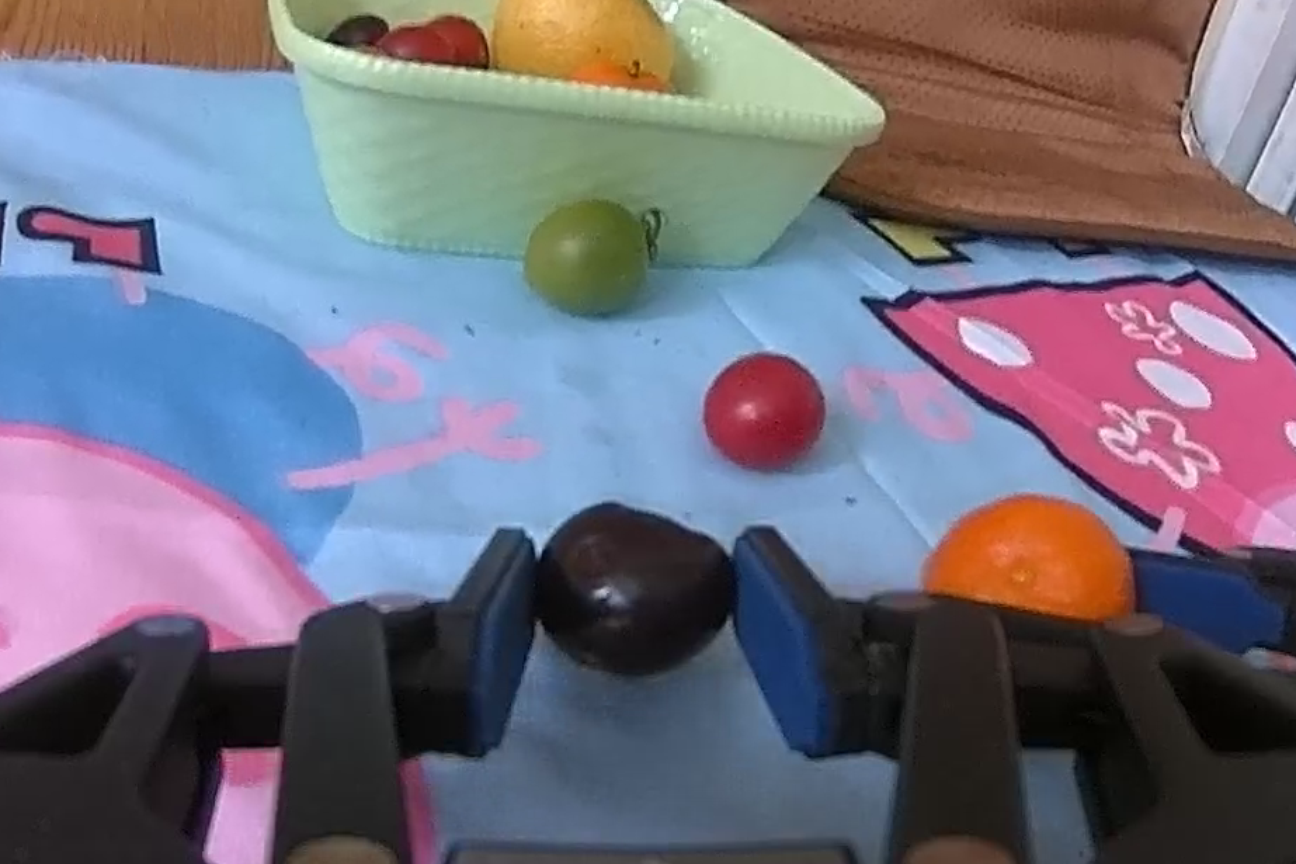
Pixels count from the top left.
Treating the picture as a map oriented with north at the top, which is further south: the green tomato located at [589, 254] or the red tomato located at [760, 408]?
the red tomato
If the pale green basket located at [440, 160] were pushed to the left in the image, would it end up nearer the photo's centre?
no
